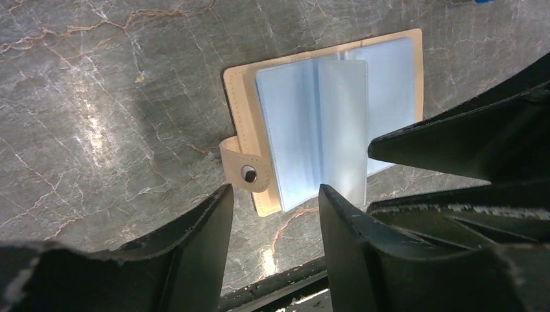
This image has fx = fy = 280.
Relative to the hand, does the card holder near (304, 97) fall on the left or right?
From what I can see, right.

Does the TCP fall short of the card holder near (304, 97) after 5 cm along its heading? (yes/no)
Yes.

